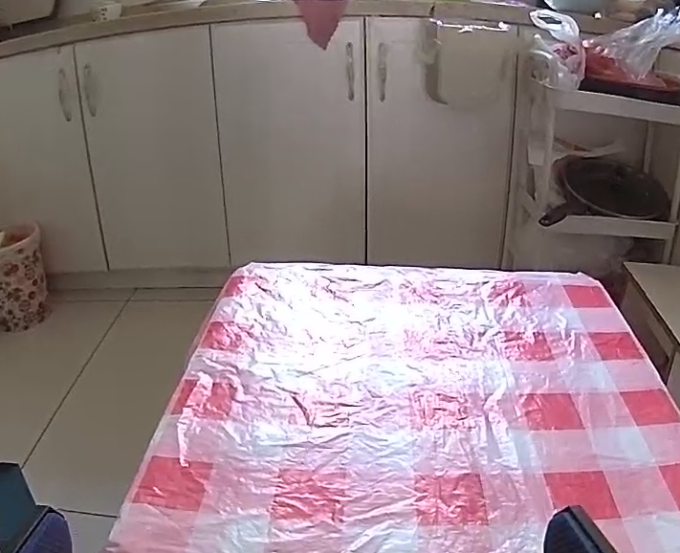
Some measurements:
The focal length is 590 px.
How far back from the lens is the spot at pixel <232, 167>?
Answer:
1.49 metres
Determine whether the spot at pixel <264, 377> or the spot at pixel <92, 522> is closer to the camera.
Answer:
the spot at pixel <264, 377>
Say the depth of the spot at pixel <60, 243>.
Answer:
1.58 metres
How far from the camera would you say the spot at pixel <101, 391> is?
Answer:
1.24 metres
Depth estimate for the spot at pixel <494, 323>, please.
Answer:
0.67 metres
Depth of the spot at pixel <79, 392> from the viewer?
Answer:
1.24 metres
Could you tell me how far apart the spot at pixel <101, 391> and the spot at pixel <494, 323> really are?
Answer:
0.94 metres
